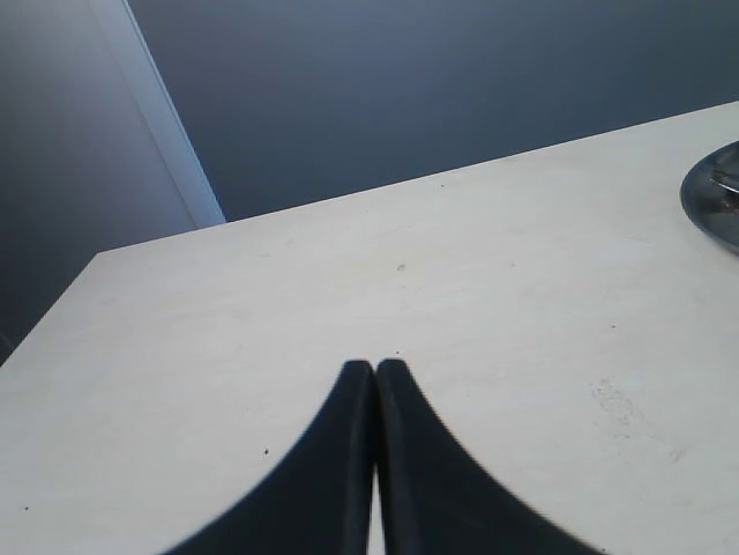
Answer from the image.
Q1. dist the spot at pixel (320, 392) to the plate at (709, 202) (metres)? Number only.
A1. 0.35

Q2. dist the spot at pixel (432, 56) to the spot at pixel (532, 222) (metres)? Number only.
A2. 0.48

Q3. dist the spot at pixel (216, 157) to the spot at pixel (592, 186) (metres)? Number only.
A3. 0.67

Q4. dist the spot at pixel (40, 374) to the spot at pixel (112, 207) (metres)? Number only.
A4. 0.57

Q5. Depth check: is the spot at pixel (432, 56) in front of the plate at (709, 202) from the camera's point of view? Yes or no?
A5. no

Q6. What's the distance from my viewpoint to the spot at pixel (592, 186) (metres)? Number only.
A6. 0.57

